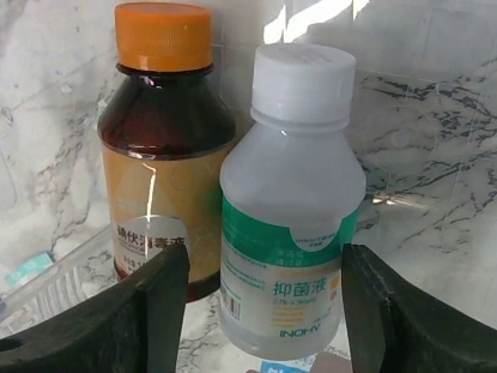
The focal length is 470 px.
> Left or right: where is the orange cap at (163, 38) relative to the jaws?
Left.
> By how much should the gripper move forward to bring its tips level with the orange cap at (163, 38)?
Around 3.9 centimeters.
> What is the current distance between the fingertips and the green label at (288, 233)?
Around 1.7 centimeters.
